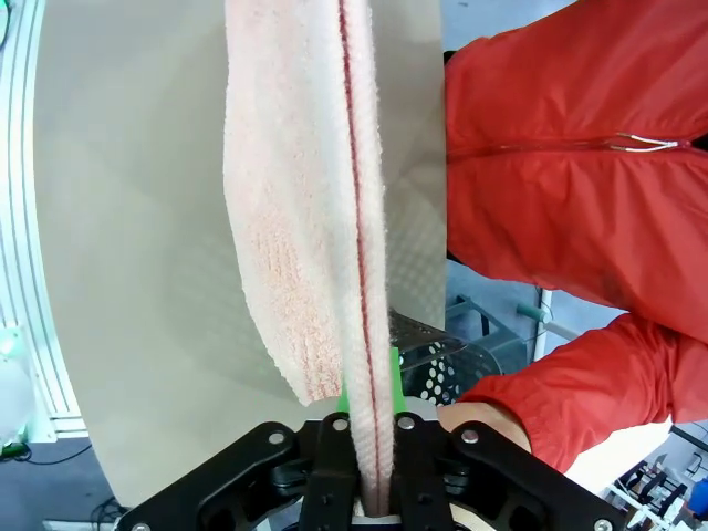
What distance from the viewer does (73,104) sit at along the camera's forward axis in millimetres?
395

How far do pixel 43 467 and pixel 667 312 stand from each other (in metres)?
2.271

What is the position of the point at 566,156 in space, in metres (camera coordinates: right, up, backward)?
(0.232, 0.128, -0.383)

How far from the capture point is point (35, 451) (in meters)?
1.310

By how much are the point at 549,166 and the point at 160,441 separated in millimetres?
657

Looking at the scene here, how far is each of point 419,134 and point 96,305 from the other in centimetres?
52.3

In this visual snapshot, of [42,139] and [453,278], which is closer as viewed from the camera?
[42,139]

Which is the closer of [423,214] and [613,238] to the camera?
[613,238]

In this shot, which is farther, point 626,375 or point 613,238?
point 613,238

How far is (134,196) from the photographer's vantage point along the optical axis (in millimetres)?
452

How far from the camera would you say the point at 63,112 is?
0.392 metres

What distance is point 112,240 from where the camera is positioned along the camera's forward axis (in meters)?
0.453

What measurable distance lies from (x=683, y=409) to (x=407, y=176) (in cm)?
48.4

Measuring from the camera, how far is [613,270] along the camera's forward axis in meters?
0.368

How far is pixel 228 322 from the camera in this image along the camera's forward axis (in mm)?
531

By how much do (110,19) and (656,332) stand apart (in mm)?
777

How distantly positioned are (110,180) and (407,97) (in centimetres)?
43.2

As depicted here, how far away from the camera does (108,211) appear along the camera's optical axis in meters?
0.444

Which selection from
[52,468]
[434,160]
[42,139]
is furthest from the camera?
[52,468]

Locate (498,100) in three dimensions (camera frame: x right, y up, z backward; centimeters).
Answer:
(18.7, 22.6, -46.6)

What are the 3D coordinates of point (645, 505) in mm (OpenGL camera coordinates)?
(2453, -1962, -2300)

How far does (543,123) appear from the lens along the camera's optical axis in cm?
40.1

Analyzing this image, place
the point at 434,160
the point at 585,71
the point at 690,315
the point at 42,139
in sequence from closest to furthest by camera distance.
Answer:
the point at 690,315
the point at 585,71
the point at 42,139
the point at 434,160
